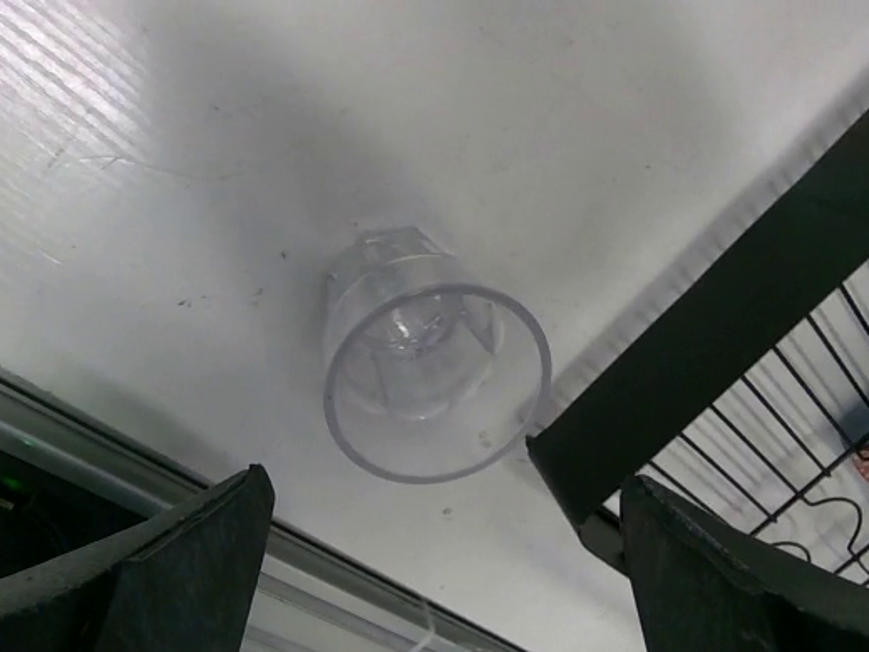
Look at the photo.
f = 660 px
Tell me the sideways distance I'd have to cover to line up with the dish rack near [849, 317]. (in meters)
Taken left-right from the claw, the dish rack near [849, 317] is located 0.180 meters to the right.

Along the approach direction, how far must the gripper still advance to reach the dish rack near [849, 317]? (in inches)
Moving straight along its axis, the tool tip reaches the level of the dish rack near [849, 317] after 5.7 inches.

